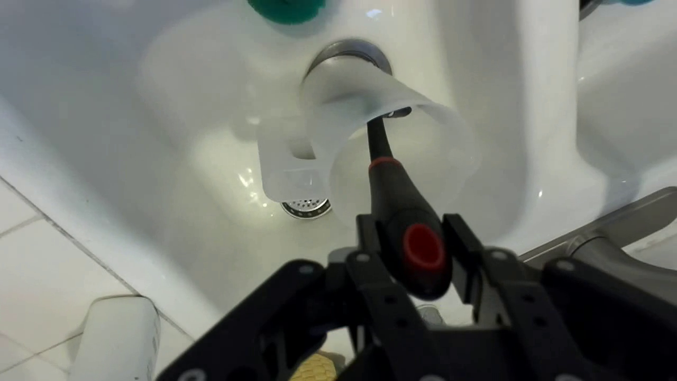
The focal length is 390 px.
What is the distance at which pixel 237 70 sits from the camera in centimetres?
44.1

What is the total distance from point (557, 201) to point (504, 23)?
7.35 inches

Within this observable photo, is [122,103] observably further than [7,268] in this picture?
Yes

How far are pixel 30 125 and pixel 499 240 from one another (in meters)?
0.413

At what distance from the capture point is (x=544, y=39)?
1.040ft

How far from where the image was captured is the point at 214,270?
407 mm

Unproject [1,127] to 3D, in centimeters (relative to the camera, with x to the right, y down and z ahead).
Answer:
(-21.2, -4.1, 24.3)

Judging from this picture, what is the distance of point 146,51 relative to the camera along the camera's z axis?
40.6 cm

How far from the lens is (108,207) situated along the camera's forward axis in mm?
296

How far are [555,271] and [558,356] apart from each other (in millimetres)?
48

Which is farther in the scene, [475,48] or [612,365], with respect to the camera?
[475,48]

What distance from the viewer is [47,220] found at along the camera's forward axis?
0.282 m

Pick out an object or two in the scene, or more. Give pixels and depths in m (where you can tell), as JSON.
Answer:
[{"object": "jug", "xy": [339, 85]}, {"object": "black spatula", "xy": [395, 196], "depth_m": 0.174}]

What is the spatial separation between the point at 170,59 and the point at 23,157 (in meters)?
0.203

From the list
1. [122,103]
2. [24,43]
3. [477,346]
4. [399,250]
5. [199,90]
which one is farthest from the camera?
[199,90]

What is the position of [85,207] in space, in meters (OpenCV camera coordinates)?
(-0.187, 0.010, 0.285)

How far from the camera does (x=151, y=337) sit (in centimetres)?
32.8

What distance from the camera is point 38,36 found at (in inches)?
11.76
